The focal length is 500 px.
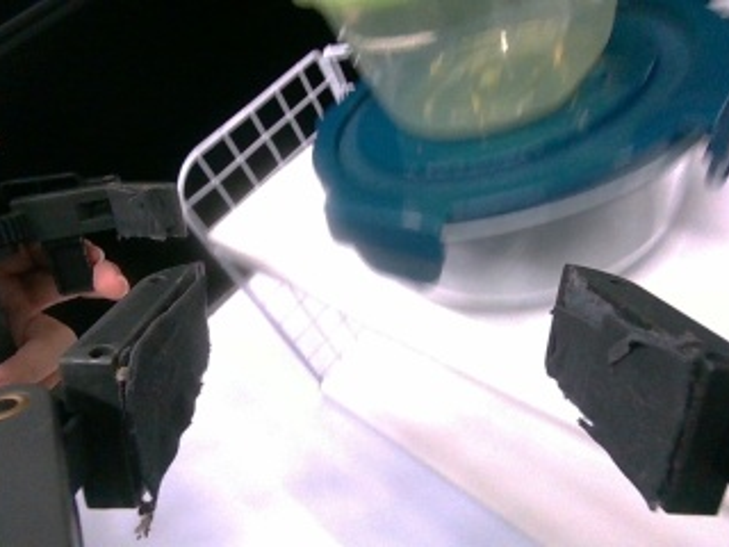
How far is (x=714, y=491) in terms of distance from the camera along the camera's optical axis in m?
0.067

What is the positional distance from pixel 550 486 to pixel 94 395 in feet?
1.068

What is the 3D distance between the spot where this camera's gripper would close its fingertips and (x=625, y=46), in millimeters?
142

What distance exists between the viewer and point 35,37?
86.7 cm

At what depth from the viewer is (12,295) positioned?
0.235 metres

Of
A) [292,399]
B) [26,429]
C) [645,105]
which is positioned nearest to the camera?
[26,429]

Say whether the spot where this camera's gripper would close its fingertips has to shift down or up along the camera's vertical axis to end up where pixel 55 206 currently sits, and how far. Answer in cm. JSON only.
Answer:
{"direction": "up", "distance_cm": 3.7}

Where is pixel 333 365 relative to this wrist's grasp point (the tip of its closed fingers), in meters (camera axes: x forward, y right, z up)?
(0.356, -0.030, -0.081)

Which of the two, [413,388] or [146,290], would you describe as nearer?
[146,290]

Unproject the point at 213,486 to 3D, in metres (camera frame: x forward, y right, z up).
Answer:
(0.436, -0.137, -0.192)

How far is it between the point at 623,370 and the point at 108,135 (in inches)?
44.63

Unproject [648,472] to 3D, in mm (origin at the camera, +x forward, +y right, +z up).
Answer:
(71, 39, -28)

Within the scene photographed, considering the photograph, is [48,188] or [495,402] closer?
[48,188]

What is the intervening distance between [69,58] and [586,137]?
1.062 meters

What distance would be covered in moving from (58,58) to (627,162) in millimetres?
1077

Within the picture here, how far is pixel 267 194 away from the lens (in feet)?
1.147

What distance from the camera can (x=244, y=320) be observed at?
58.5 centimetres

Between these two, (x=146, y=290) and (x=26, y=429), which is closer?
(x=26, y=429)

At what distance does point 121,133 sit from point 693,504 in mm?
1157

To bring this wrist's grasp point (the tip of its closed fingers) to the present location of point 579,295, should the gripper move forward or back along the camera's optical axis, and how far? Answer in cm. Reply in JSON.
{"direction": "back", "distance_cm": 2.5}

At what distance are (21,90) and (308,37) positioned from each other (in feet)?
2.355

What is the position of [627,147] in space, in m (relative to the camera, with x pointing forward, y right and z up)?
(0.144, 0.074, 0.036)

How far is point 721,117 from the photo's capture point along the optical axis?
0.461ft

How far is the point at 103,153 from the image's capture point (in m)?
1.007

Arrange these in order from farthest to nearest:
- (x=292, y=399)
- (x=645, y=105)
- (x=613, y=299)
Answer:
1. (x=292, y=399)
2. (x=645, y=105)
3. (x=613, y=299)

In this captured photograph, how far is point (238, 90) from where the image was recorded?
3.942 feet

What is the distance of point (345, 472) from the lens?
0.399m
